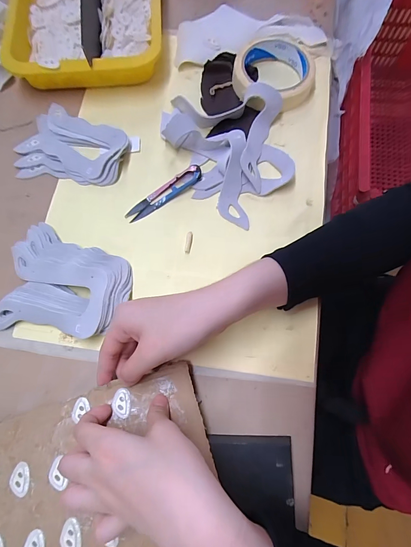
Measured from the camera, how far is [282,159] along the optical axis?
0.376 m

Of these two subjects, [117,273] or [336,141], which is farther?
[336,141]

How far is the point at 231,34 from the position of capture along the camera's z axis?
1.449 ft

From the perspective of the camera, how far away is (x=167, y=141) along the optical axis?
0.389m

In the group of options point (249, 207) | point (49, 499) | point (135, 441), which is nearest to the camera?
point (135, 441)

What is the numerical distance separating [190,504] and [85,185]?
13.74 inches

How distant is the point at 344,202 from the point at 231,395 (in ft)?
2.020

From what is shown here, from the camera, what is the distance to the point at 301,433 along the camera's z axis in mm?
275

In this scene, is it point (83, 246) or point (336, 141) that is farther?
point (336, 141)

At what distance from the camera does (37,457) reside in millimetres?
239

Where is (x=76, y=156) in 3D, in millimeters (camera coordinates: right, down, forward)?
(-159, -136, 379)

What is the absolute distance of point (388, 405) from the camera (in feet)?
0.973

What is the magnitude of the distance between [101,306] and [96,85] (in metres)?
0.303

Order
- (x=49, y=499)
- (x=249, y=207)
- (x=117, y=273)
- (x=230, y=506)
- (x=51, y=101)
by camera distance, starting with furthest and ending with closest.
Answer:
(x=51, y=101), (x=249, y=207), (x=117, y=273), (x=49, y=499), (x=230, y=506)

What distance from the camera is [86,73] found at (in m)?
0.391

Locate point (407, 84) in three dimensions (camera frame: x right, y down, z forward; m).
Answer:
(0.558, -0.511, 0.942)

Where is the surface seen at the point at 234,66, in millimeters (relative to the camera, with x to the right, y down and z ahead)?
(33, -251, 412)

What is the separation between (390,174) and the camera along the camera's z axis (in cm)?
85.0

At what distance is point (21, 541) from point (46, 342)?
172 mm

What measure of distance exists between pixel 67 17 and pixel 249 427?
1.871 ft

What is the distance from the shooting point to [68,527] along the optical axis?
215 millimetres

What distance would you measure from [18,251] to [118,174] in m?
0.147

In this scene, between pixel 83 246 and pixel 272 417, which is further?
pixel 83 246
